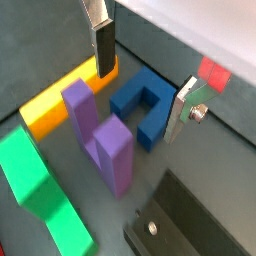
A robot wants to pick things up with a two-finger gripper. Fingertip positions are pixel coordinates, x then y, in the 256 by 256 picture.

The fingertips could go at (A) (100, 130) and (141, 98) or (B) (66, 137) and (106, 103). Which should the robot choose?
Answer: B

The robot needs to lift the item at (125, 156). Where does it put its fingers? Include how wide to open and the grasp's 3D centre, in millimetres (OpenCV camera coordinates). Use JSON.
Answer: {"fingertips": [[81, 164], [124, 121]], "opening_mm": 70, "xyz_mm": [-25, 12, 197]}

